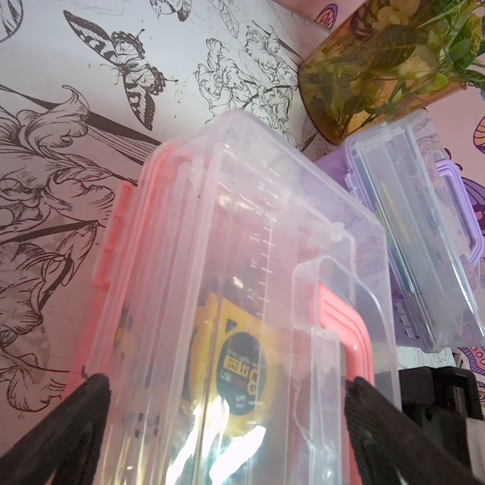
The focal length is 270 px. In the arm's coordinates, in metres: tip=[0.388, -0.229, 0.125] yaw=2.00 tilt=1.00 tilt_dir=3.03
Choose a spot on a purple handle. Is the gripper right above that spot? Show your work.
Purple handle: at (448, 170)
Where the gripper would land: (122, 367)
Gap right in the picture ≈ 0.319 m
Gap up in the picture ≈ 0.195 m
Picture right, in the arm's axes = (cos(yaw), sin(yaw)) = (cos(2.00), sin(2.00)) = (-0.416, 0.909)
Picture up, in the arm's axes = (-sin(yaw), cos(yaw)) = (-0.909, -0.416)
Move = gap right × picture right + gap up × picture up = 0.319 × (-0.416, 0.909) + 0.195 × (-0.909, -0.416) = (-0.310, 0.209) m
Goal = tip + move = (0.388, -0.229) + (-0.310, 0.209) = (0.078, -0.020) m
Distance to move = √((-0.310)² + 0.209²) = 0.374 m
Lined up (within 0.02 m)? 0.374 ≥ 0.02, so no
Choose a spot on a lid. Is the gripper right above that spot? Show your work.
Lid: at (402, 179)
Where the gripper would land: (122, 367)
Gap right in the picture ≈ 0.246 m
Gap up in the picture ≈ 0.171 m
Picture right, in the arm's axes = (cos(yaw), sin(yaw)) = (cos(2.00), sin(2.00)) = (-0.416, 0.909)
Picture up, in the arm's axes = (-sin(yaw), cos(yaw)) = (-0.909, -0.416)
Move = gap right × picture right + gap up × picture up = 0.246 × (-0.416, 0.909) + 0.171 × (-0.909, -0.416) = (-0.258, 0.152) m
Goal = tip + move = (0.388, -0.229) + (-0.258, 0.152) = (0.130, -0.077) m
Distance to move = √((-0.258)² + 0.152²) = 0.299 m
Lined up (within 0.02 m)? 0.299 ≥ 0.02, so no
